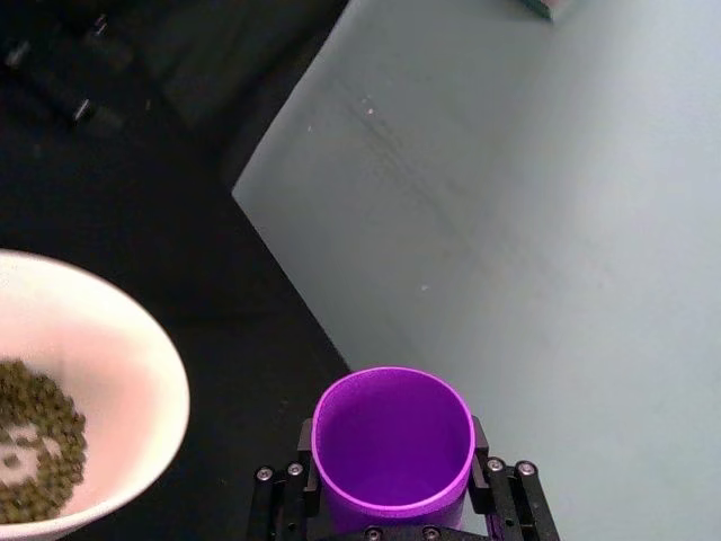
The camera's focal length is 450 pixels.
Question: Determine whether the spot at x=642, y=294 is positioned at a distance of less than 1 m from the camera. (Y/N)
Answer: Y.

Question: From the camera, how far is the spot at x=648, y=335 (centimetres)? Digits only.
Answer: 60.1

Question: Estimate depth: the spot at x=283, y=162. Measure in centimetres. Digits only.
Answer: 92.5

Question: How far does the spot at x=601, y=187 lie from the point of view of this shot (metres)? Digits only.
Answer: 0.635

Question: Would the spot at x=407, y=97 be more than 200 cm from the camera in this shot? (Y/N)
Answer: N.

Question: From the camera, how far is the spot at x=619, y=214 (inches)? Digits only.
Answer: 24.5

